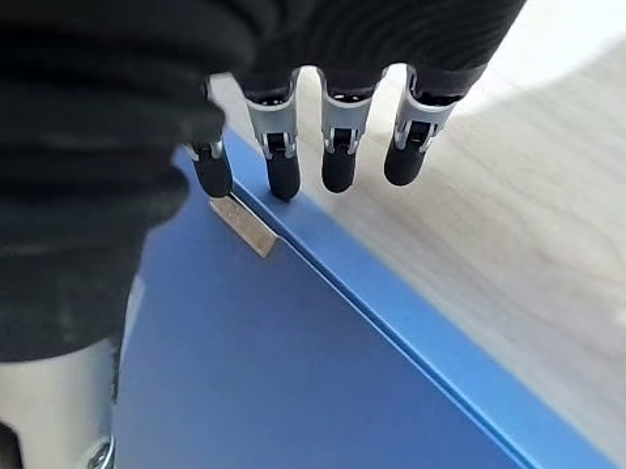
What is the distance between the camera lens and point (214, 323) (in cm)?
17.7

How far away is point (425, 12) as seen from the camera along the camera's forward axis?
0.075m

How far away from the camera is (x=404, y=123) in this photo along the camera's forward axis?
0.486 feet

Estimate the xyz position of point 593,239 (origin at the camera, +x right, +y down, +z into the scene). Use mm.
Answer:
(105, 3, 172)

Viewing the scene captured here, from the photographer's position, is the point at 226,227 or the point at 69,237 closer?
the point at 69,237

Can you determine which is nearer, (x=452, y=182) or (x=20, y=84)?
(x=20, y=84)

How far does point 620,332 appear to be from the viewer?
17.1 centimetres

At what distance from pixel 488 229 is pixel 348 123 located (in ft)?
0.268

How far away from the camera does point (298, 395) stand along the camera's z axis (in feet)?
0.524

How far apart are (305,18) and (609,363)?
17.7cm

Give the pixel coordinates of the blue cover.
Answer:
(354,427)

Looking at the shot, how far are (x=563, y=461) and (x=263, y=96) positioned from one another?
0.145 meters

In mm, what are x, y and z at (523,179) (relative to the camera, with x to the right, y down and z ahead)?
(83, -21, 181)

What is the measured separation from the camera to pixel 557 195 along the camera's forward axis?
0.176 m

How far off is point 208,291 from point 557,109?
0.153 m

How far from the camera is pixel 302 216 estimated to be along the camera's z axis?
0.563 feet

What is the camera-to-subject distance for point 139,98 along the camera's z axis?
0.049 metres

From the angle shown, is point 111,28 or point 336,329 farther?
point 336,329
